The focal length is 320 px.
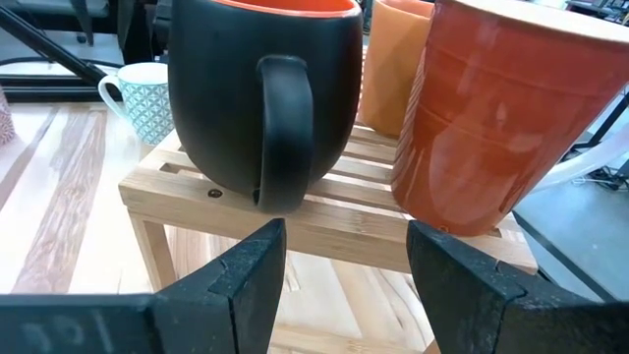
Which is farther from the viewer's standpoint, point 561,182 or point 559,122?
point 561,182

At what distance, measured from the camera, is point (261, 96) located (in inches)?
4.93

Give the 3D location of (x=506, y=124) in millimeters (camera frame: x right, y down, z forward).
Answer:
(89, -25, 149)

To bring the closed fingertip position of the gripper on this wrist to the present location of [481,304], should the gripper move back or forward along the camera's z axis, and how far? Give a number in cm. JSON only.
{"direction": "back", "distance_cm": 4.3}

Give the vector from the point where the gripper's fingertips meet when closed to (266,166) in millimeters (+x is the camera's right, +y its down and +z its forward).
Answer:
(-30, -23, 9)

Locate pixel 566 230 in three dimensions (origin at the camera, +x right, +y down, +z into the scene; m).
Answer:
(1.371, 0.290, 1.736)

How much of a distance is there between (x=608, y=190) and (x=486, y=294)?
2.955 m

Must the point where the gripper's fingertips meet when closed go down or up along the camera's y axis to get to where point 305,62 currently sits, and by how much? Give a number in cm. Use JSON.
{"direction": "up", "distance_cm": 6.7}

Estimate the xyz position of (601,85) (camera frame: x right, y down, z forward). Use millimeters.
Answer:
(119, -39, 132)

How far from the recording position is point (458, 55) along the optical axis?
0.479 feet

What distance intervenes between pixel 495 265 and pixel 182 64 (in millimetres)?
143

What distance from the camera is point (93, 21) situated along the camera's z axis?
0.903 metres

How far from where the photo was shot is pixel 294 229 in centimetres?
19.6

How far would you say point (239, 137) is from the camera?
14.9cm

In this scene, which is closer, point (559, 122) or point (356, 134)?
point (559, 122)

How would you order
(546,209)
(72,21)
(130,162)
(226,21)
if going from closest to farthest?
(226,21), (130,162), (72,21), (546,209)

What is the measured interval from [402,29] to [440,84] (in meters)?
0.099

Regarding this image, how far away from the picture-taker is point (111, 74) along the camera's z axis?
66.8 centimetres

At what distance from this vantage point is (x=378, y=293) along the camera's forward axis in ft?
1.201

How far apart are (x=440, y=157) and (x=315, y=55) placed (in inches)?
3.58

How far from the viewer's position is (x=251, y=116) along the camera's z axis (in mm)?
141

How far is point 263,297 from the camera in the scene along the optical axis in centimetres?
7.9

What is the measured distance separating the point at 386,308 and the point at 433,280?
295mm

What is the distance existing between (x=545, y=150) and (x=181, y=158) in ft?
0.717

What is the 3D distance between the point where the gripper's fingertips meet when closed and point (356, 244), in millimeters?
92

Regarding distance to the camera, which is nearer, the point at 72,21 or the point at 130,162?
the point at 130,162

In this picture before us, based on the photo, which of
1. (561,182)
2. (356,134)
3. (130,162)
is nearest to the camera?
(561,182)
